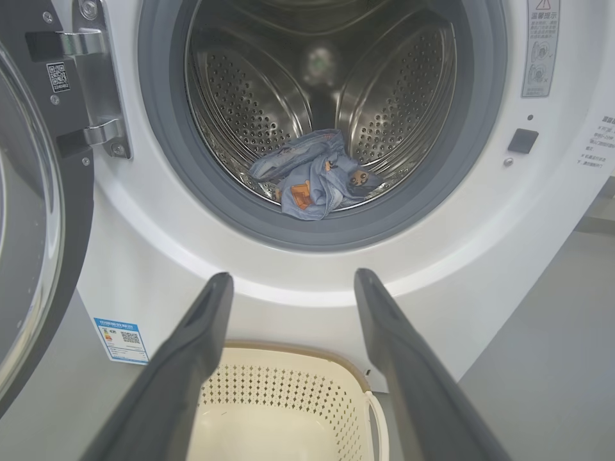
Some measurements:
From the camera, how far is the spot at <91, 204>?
280 mm.

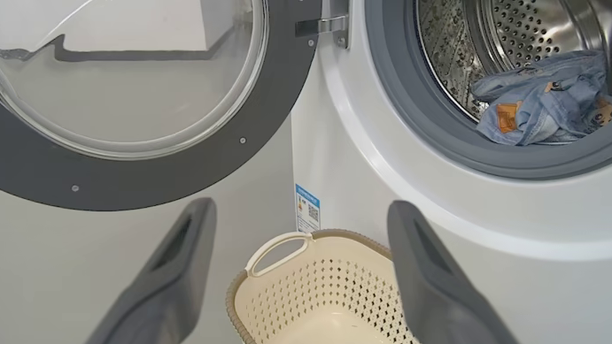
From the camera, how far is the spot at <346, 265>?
634 mm.

